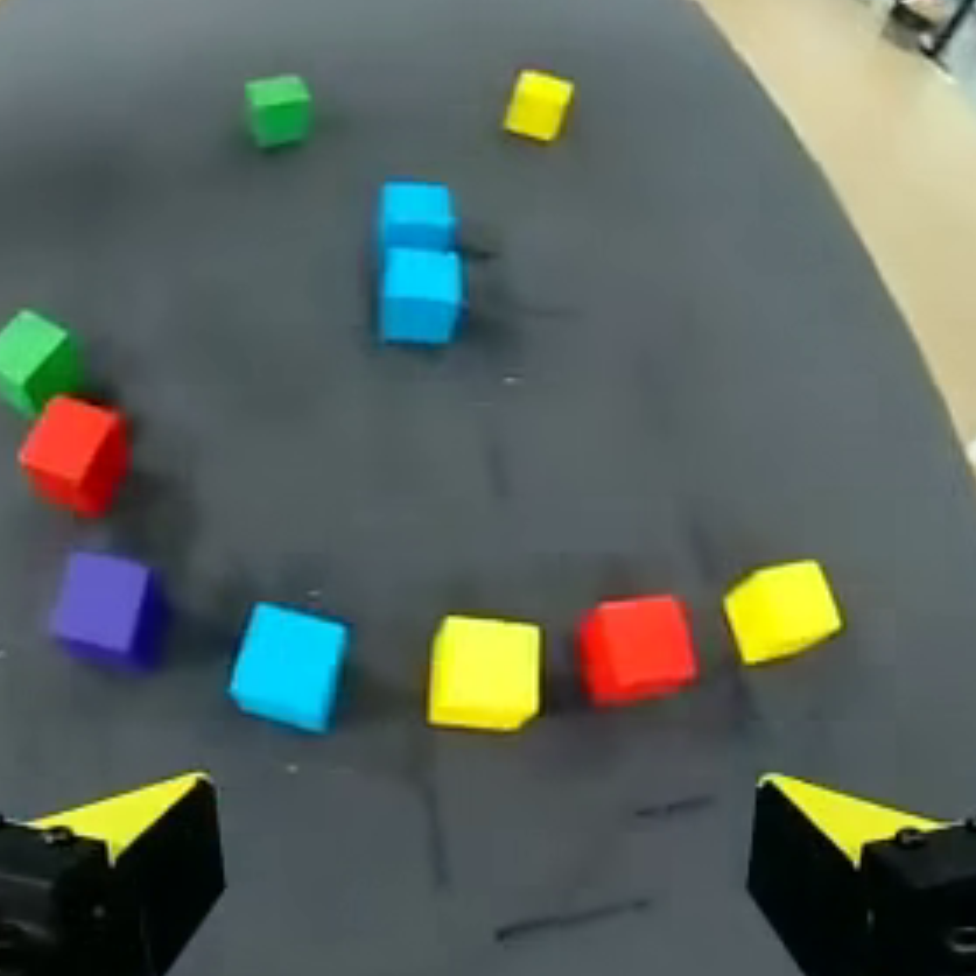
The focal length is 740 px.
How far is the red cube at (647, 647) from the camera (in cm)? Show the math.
Actual size ≈ 4.0 cm
Opposite edges: (581, 658), (691, 640)
Size in pixels = √((691 − 581)² + (658 − 640)²) = 111 px
Distance from the camera = focal length × actual size / size in pixels = 740 × 4.0 / 111 = 26.7 cm
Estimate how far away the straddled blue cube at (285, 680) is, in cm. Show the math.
Actual size ≈ 3.4 cm
Opposite edges: (276, 719), (302, 613)
Size in pixels = √((302 − 276)² + (719 − 613)²) = 109 px
Distance from the camera = focal length × actual size / size in pixels = 740 × 3.4 / 109 = 23.1 cm
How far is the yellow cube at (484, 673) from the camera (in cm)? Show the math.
Actual size ≈ 3.4 cm
Opposite edges: (431, 669), (535, 678)
Size in pixels = √((535 − 431)² + (678 − 669)²) = 104 px
Distance from the camera = focal length × actual size / size in pixels = 740 × 3.4 / 104 = 24.2 cm
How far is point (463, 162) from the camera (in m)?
0.392
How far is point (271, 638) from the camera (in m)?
0.221
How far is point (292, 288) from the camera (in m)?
0.321
